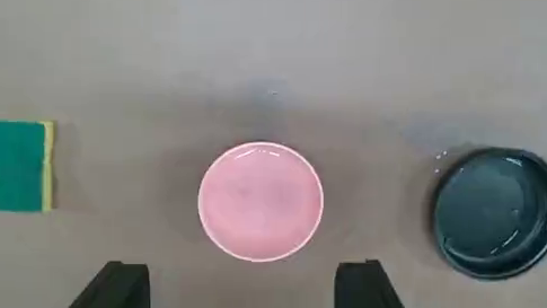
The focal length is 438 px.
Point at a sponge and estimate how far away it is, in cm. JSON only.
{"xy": [17, 165], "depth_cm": 49.6}
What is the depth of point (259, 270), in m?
0.54
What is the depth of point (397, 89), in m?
0.51
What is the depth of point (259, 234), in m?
0.51
